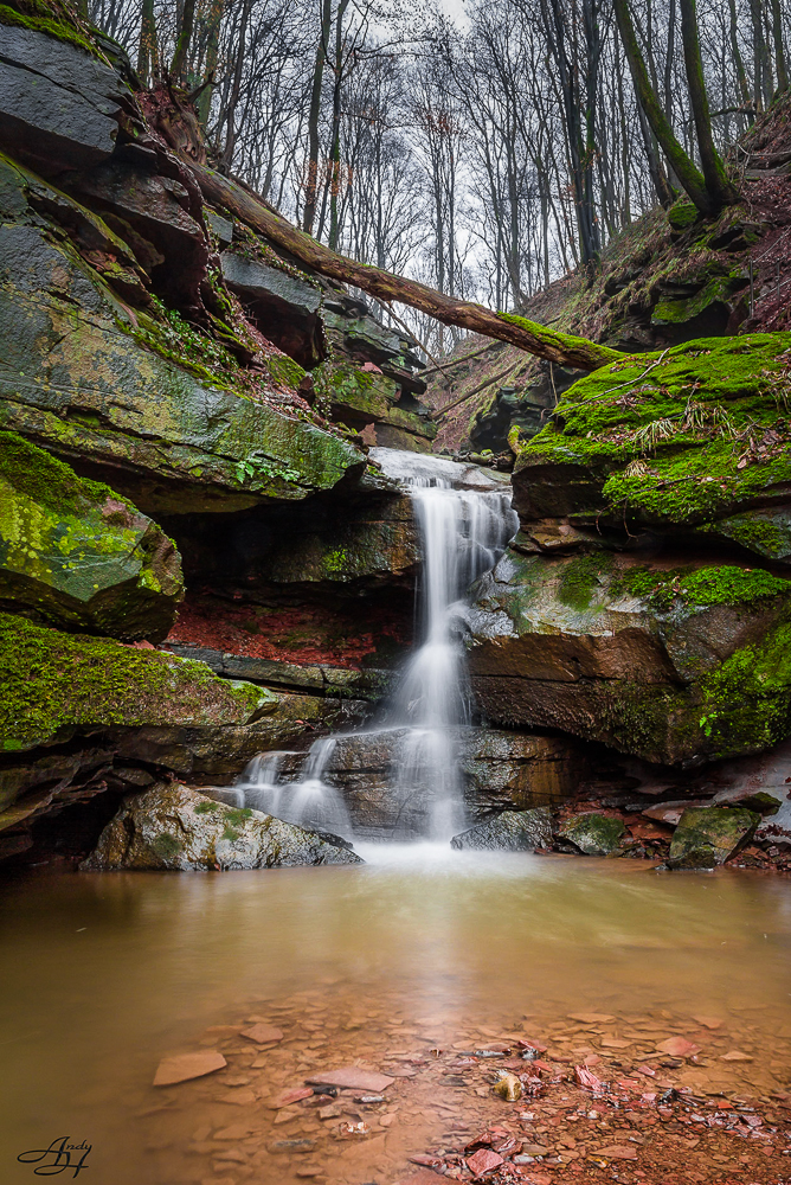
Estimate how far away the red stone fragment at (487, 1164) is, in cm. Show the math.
Edge pixels: (471, 1171), (498, 1153)
Physical size ≈ 7.8 cm
Apparent size = √((498 - 471)² + (1171 - 1153)²) = 32 px
Focal length ≈ 600 px
Distance from the camera = focal length · physical size / apparent size = 600 · 7.8 / 32 = 146.2 cm
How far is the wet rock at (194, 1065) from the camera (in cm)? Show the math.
Edge pixels: (155, 1074), (226, 1061)
Physical size ≈ 22.7 cm
Apparent size = √((226 - 155)² + (1074 - 1061)²) = 72 px
Distance from the camera = focal length · physical size / apparent size = 600 · 22.7 / 72 = 189.2 cm
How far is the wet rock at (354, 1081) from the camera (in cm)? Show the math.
Edge pixels: (309, 1075), (392, 1083)
Physical size ≈ 25.1 cm
Apparent size = √((392 - 309)² + (1083 - 1075)²) = 83 px
Distance from the camera = focal length · physical size / apparent size = 600 · 25.1 / 83 = 181.4 cm
